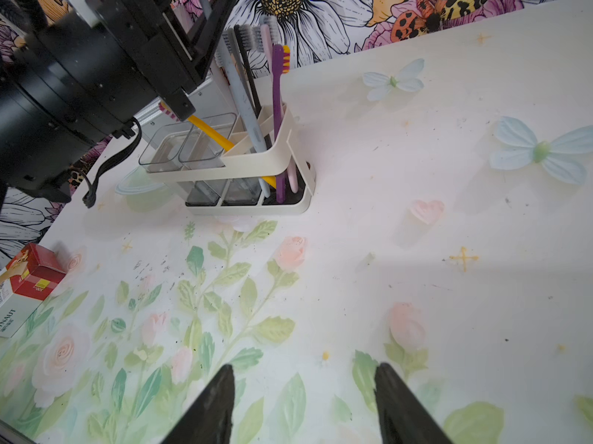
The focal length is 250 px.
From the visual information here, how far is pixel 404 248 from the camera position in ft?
0.94

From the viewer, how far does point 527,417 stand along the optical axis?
0.610 feet

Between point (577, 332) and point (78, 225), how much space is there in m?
0.81

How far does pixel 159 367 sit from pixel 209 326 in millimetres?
81

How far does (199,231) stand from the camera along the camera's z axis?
1.365ft

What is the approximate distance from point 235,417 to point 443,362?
21.8 cm

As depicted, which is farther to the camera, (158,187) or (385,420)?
(158,187)

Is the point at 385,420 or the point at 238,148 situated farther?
the point at 238,148

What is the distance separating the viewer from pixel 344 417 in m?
0.23

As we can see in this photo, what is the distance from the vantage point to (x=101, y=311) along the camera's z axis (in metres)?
0.41

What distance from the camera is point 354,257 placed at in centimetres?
30.0

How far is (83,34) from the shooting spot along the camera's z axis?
152 mm

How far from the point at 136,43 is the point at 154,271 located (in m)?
0.34

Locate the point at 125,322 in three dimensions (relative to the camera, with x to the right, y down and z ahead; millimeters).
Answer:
(-258, 142, 380)

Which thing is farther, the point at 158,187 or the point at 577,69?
the point at 158,187

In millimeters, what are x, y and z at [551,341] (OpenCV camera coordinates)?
(220, 96, 203)

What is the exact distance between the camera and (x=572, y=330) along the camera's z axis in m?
0.20

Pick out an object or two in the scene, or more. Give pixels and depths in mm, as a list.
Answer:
- white toothbrush holder (255, 161): 294 mm
- bandage box (12, 292): 445 mm
